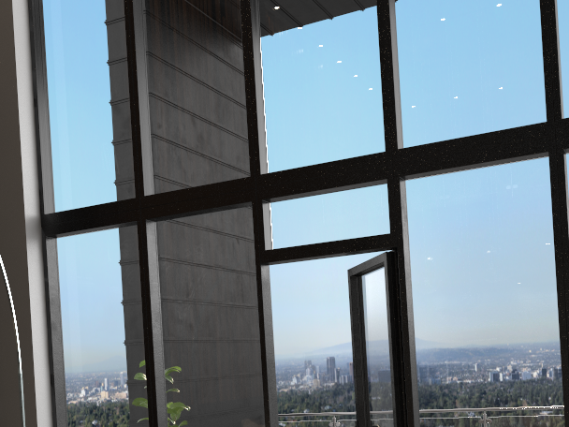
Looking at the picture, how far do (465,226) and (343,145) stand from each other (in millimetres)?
885

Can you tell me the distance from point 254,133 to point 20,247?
6.09 feet

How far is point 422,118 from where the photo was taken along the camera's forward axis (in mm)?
4908

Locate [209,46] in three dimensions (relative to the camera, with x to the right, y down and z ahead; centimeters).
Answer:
(-50, -106, 556)

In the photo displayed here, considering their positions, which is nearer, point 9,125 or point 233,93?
point 233,93

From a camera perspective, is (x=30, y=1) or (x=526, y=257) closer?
(x=526, y=257)

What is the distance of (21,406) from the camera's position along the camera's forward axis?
4.55 meters

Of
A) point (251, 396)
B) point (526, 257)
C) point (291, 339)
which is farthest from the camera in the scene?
point (291, 339)

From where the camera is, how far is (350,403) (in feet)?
74.4

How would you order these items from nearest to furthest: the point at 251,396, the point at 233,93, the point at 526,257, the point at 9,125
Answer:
the point at 526,257 < the point at 251,396 < the point at 233,93 < the point at 9,125

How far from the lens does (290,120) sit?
5247 millimetres

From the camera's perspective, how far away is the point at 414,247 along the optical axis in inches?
189

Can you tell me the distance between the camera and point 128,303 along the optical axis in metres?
5.56

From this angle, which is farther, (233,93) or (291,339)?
(291,339)

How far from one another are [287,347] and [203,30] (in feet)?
60.6

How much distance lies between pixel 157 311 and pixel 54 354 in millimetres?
891

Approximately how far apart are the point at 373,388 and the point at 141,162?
6.98ft

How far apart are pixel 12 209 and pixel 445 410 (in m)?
3.26

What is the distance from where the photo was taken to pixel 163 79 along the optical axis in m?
5.68

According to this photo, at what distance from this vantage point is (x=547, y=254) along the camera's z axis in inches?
178

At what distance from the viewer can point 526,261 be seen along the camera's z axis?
14.9 feet

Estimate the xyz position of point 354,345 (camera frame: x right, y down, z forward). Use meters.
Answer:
(0.47, 0.88, 5.50)

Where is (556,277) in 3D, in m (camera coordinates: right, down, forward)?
(1.40, 0.34, 4.37)
